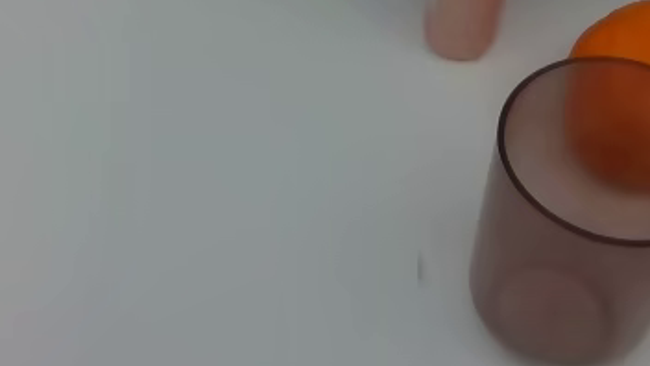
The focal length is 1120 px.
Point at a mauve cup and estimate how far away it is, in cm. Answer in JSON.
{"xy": [584, 252], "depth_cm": 32.3}
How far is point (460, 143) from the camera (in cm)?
46.2
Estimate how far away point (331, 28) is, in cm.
49.7
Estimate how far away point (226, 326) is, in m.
0.413
